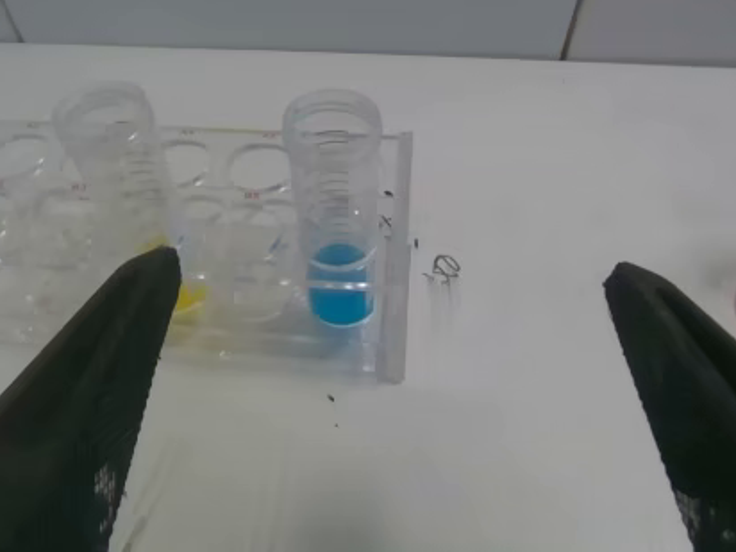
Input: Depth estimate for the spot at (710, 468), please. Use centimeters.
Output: 8.6 centimeters
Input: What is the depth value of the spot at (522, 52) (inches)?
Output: 16.2 inches
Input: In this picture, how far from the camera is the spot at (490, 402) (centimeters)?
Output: 25.2 centimeters
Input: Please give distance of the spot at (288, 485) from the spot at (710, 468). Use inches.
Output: 6.9 inches
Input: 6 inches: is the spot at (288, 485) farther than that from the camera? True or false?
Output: true
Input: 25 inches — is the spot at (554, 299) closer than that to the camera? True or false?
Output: true
